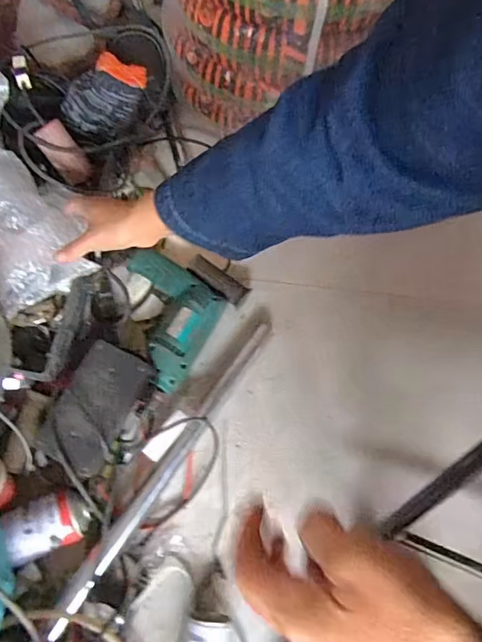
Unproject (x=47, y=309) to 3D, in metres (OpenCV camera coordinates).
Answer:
(-0.268, -0.017, 0.629)

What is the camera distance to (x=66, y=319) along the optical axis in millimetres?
634

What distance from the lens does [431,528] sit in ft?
2.03

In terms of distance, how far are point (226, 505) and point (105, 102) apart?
0.62 metres

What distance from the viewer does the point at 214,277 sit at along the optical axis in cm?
73.3

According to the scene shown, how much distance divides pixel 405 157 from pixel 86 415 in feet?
1.62

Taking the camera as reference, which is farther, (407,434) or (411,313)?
(411,313)

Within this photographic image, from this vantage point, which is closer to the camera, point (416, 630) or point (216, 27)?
point (416, 630)

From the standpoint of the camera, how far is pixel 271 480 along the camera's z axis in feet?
2.25

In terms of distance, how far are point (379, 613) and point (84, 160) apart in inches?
26.19

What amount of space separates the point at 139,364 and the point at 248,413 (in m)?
0.18

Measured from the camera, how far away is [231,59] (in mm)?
678

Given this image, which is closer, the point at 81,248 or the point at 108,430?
the point at 81,248

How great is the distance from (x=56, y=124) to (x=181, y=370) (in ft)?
1.32

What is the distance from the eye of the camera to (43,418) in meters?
0.63

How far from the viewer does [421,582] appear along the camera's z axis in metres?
0.20

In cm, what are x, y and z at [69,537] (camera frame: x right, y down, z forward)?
(-21.5, 26.7, 58.2)

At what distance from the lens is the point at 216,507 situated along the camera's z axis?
2.186ft

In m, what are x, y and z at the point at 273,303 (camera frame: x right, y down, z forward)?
(0.048, -0.030, 0.771)

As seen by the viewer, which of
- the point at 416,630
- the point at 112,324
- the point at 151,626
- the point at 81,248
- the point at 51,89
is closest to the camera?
the point at 416,630

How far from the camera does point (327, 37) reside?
641 mm

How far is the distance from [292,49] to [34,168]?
389mm

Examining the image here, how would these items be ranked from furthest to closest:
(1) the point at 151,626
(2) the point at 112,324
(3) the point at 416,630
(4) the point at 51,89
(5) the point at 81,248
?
(4) the point at 51,89, (2) the point at 112,324, (1) the point at 151,626, (5) the point at 81,248, (3) the point at 416,630
